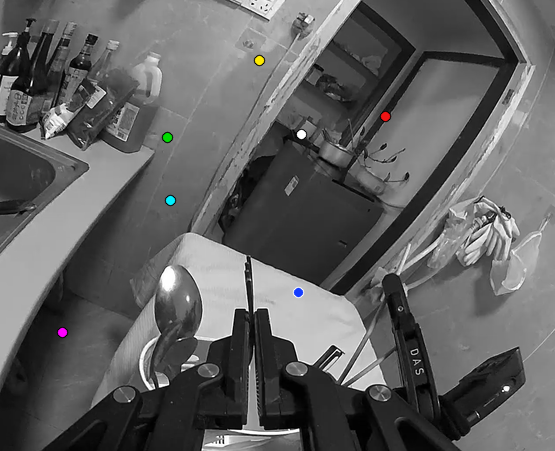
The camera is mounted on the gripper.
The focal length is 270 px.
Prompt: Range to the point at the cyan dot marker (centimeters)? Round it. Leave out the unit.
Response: 76

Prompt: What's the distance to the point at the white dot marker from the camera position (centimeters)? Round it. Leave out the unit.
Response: 190

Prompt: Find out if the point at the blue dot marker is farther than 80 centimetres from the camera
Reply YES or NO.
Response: NO

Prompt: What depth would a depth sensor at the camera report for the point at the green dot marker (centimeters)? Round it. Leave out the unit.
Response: 66

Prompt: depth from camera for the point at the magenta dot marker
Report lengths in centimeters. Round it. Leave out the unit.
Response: 73

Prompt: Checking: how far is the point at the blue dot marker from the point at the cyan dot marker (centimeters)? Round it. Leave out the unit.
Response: 48

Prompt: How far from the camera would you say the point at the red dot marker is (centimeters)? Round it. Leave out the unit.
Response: 175

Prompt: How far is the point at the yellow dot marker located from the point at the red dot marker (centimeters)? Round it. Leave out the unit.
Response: 147

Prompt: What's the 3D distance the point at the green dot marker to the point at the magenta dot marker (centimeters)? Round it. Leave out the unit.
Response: 84

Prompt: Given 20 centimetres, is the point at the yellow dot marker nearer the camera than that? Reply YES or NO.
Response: NO

